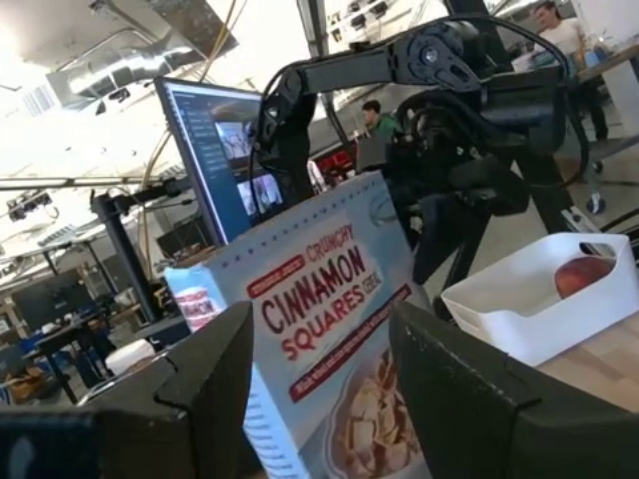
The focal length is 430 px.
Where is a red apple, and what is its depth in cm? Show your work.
Position in the image: (579, 274)
Edge pixels: (557, 285), (605, 258)
Apparent size = √((605 - 557)² + (285 - 258)²) = 55 px
Real size ≈ 6.0 cm
Distance = focal length · real size / apparent size = 430 · 6.0 / 55 = 46.9 cm
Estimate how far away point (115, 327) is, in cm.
430.6
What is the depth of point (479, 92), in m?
0.403
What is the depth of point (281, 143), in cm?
58.9
